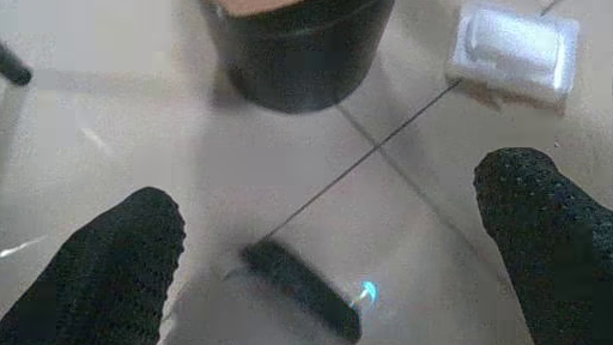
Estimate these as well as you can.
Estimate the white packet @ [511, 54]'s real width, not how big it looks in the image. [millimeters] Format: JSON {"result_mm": 104}
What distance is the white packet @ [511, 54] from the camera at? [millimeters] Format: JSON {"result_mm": 596}
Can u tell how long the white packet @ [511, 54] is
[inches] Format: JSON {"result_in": 5.8}
